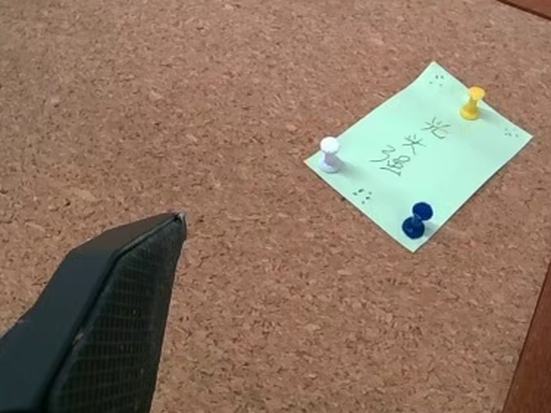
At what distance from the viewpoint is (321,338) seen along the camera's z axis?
167mm

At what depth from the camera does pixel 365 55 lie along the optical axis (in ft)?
0.777

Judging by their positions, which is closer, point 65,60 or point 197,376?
point 197,376

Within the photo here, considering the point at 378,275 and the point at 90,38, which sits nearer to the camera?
the point at 378,275

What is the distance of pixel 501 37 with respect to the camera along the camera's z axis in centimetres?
24.8

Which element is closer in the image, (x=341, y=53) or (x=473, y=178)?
(x=473, y=178)

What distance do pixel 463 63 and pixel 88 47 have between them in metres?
0.153

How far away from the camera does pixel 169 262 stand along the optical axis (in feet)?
0.306

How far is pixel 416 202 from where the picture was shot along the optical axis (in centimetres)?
19.5

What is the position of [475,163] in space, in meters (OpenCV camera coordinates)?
(0.073, -0.016, 0.204)

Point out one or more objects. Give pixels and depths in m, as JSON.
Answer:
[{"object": "pale green paper note", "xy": [418, 157], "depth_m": 0.206}]

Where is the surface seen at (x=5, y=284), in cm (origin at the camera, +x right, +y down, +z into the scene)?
(-7.7, 2.2, 17.4)

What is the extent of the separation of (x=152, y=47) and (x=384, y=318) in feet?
0.463

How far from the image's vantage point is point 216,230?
0.612ft

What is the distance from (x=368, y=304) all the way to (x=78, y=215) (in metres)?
0.094

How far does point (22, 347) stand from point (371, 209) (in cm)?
14.1

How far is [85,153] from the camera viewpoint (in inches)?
7.93

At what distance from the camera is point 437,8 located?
0.258m
